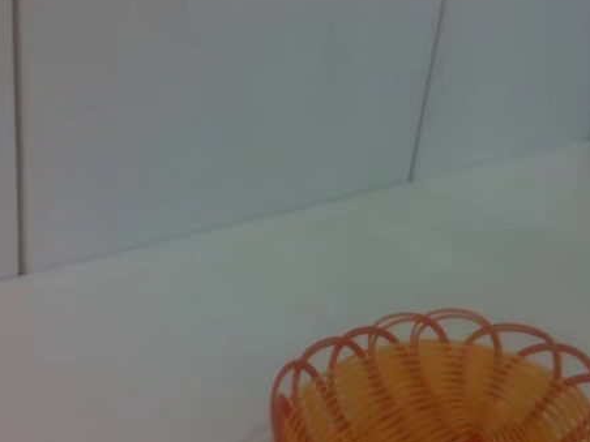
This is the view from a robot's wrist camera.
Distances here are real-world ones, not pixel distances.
the spot at pixel <62, 22>–the spot at pixel <273, 155> distance - 8.2 inches
camera depth of the spot at pixel <62, 22> - 18.0 inches
measured depth of the spot at pixel <505, 296> - 21.9 inches
farther from lens, the spot at pixel <440, 224> or the spot at pixel <244, 307> - The spot at pixel <440, 224>
the spot at pixel <273, 155> camera distance - 24.3 inches
camera range to the spot at pixel <276, 110> - 23.6 inches
camera range to the spot at pixel <133, 18> - 19.1 inches
